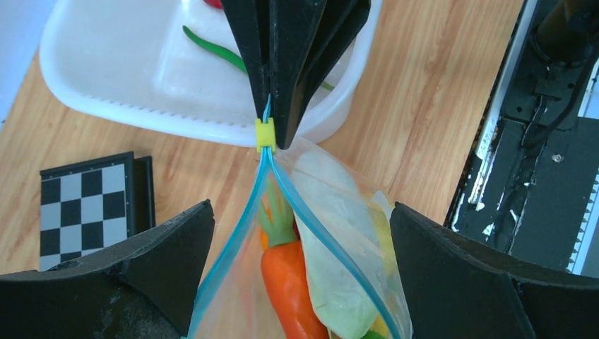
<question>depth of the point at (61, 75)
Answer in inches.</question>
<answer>The point at (61, 75) sits 12.3 inches from the camera.</answer>
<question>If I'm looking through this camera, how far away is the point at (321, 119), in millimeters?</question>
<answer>The estimated depth of the point at (321, 119) from the camera is 242 millimeters.</answer>
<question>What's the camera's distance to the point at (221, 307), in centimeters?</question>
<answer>The z-distance from the camera to the point at (221, 307) is 39.0 centimeters.</answer>
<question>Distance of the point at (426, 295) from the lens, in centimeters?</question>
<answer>The point at (426, 295) lies at roughly 10.5 centimeters from the camera.</answer>
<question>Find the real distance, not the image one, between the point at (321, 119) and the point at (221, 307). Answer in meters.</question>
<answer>The segment joining the point at (321, 119) and the point at (221, 307) has a length of 0.288 meters.</answer>
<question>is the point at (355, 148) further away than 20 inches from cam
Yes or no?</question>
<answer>No</answer>
